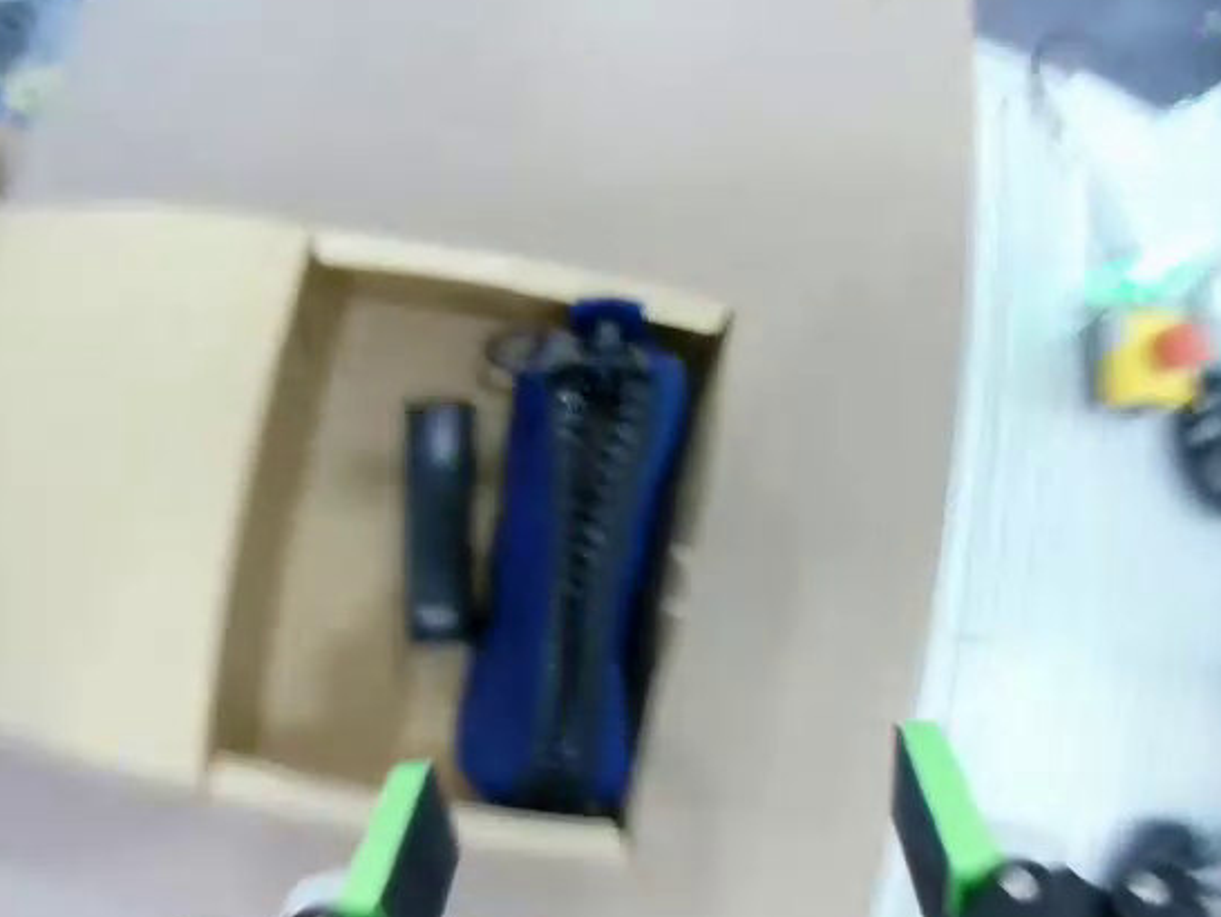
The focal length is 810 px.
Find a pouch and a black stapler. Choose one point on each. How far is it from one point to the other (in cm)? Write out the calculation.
Pouch: pixel (575, 564), depth ≈ 29.6 cm
Black stapler: pixel (437, 524), depth ≈ 34.6 cm
Gap in the image plane ≈ 6.8 cm
Depth gap = 34.6 - 29.6 = 5.0 cm
Total distance = √(gap in the image plane² + depth gap²) = √(6.8² + 5.0²) = 8.4 cm
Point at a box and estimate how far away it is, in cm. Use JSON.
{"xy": [108, 468], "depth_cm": 27.9}
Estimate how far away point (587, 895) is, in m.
0.399
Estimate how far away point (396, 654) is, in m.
0.386
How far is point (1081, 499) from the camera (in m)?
0.616
